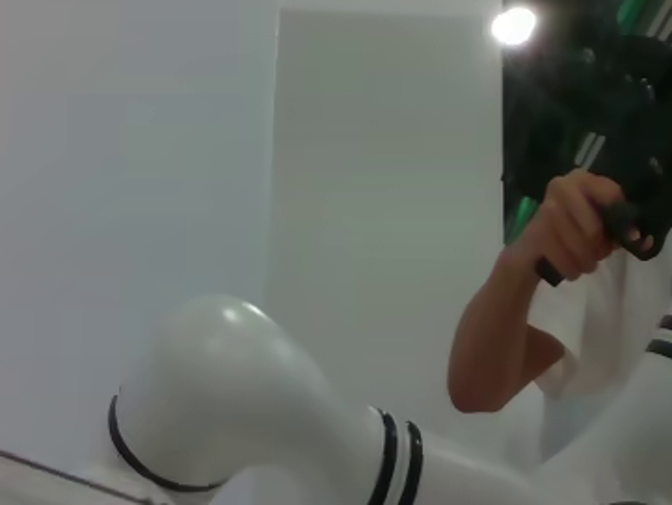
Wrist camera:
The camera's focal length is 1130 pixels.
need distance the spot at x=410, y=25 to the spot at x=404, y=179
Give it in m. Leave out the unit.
0.31

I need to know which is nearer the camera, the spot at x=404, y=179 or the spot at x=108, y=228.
spot at x=108, y=228

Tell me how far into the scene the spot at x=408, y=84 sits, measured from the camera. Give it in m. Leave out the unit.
2.06

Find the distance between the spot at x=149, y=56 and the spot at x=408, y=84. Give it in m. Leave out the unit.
1.11

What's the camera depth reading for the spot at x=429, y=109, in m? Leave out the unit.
2.05

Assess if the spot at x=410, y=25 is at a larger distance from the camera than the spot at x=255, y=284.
Yes

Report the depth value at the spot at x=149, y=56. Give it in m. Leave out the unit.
1.00

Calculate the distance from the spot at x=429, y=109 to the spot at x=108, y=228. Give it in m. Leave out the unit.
1.18

